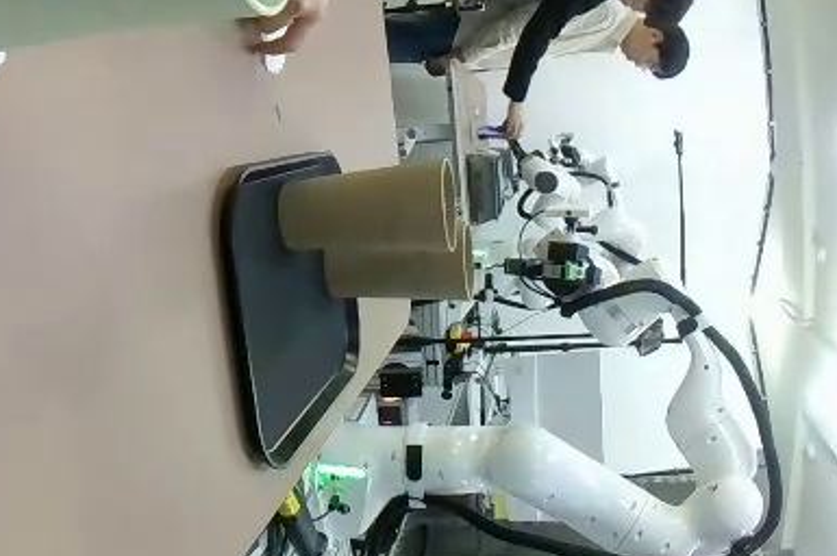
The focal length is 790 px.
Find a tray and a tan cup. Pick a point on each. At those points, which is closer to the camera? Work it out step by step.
Tray: at (296, 335), depth: about 76.1 cm
Tan cup: at (383, 209), depth: about 68.6 cm
Depths: 68.6 < 76.1
Closer: tan cup
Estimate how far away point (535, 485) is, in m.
1.11
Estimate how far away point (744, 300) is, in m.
3.94
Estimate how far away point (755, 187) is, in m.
3.54
